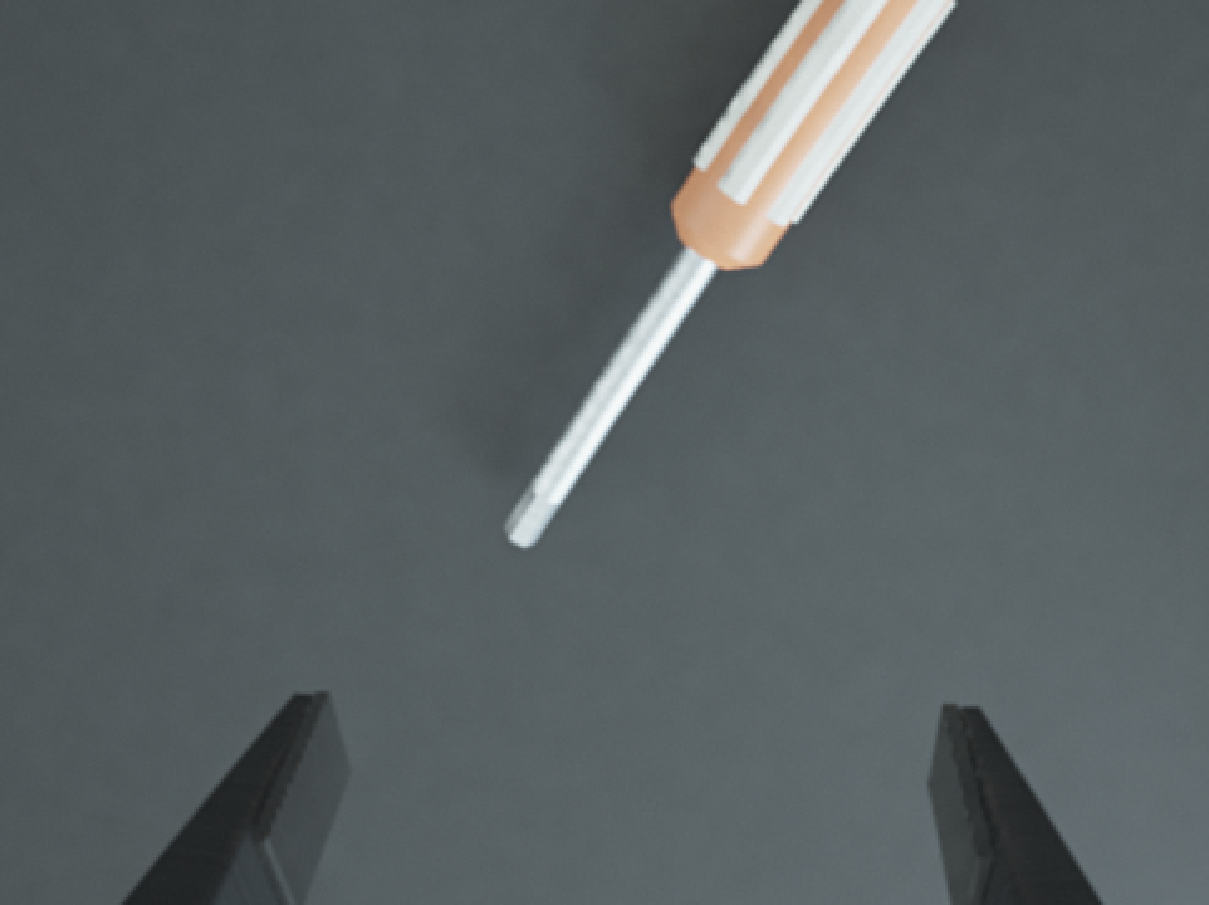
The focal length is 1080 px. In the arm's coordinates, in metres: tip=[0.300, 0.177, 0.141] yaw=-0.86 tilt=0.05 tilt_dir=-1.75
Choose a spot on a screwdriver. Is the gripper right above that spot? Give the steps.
Screwdriver: pixel (770, 157)
Going straight down, the gripper lands at: (648, 452)
Error right in the picture ≈ 0.017 m
Error up in the picture ≈ 0.052 m
Picture right, in the arm's axes = (cos(yaw), sin(yaw)) = (cos(-0.86), sin(-0.86)) = (0.652, -0.758)
Picture up, in the arm's axes = (-sin(yaw), cos(yaw)) = (0.758, 0.652)
Move = error right × picture right + error up × picture up = 0.017 × (0.652, -0.758) + 0.052 × (0.758, 0.652) = (0.051, 0.021) m
Target = tip + move = (0.300, 0.177) + (0.051, 0.021) = (0.351, 0.198) m
Distance to move = √(0.051² + 0.021²) = 0.055 m
Lined up (within 0.02 m)? 0.055 ≥ 0.02, so no
